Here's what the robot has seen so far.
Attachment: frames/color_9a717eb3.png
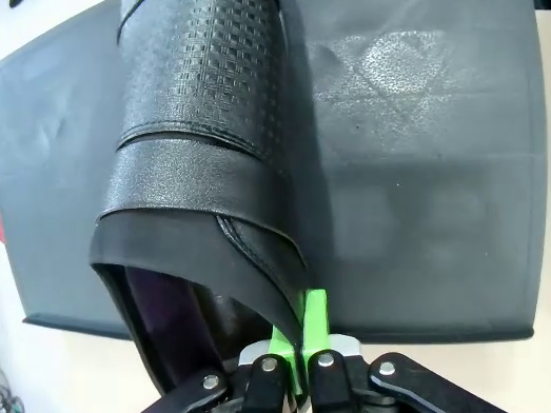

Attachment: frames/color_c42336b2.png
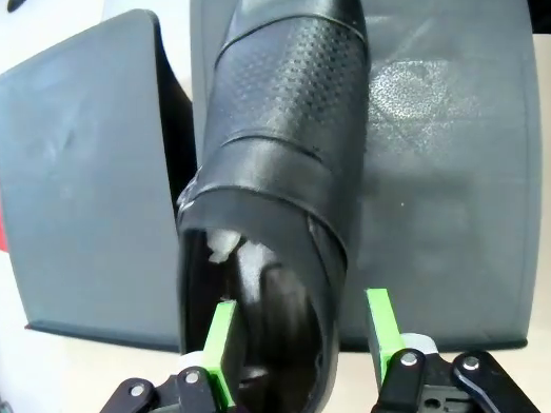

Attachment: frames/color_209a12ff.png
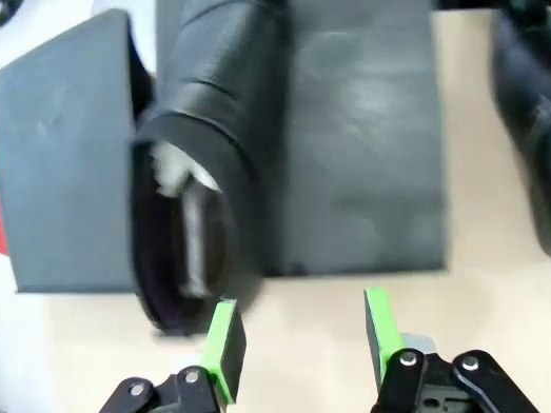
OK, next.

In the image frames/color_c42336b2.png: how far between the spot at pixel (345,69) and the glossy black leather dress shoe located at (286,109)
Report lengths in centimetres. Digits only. 3.9
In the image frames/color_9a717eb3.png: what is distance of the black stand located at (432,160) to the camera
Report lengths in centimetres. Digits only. 19.1
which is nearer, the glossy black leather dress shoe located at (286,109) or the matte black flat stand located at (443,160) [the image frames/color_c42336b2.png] glossy black leather dress shoe
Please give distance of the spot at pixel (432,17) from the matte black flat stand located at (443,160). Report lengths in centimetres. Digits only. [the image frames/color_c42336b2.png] 8.4
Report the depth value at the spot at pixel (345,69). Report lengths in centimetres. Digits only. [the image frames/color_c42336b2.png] 16.6
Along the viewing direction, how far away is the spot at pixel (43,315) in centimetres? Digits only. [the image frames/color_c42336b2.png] 31.2
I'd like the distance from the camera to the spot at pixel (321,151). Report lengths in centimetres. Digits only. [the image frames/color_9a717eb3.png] 20.7
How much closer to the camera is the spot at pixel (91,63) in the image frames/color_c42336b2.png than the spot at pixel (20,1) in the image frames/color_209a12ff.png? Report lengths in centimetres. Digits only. 180.3
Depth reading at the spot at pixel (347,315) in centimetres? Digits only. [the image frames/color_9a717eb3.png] 22.1
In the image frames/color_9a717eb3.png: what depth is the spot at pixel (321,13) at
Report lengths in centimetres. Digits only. 19.1
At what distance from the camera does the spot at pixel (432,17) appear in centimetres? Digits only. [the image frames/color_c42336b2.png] 18.6
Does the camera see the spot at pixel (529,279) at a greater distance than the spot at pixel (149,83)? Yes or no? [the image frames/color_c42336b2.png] No
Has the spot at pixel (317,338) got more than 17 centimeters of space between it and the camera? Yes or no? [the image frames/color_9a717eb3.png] No
